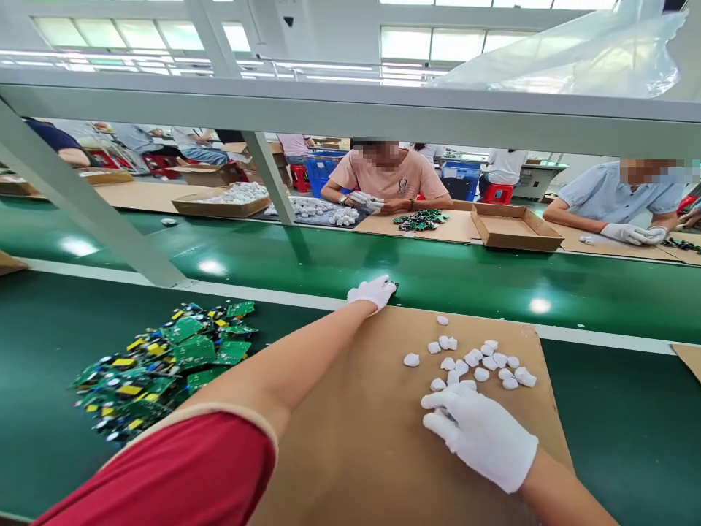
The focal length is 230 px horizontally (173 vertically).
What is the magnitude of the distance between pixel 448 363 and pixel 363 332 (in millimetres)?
172

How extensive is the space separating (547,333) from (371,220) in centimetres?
78.1

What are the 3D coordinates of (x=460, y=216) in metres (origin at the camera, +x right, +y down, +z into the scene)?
(0.493, -0.290, 0.952)

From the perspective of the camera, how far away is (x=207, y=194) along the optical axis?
1270 mm

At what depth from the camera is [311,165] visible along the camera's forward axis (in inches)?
137.79

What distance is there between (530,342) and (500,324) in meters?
0.065

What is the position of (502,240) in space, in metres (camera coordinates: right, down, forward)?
(0.478, -0.098, 0.630)

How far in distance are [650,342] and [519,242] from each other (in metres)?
0.445

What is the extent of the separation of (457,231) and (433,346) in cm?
60.6

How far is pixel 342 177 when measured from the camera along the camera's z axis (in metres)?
1.188

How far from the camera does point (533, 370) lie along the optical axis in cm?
30.2

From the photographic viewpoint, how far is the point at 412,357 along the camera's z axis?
362 mm

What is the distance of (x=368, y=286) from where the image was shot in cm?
53.2

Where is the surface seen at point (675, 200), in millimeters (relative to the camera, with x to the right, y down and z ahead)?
(1304, -353, 579)

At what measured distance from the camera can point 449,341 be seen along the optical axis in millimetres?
361

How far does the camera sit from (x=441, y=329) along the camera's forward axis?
0.408 metres

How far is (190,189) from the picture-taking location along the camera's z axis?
140.8 centimetres
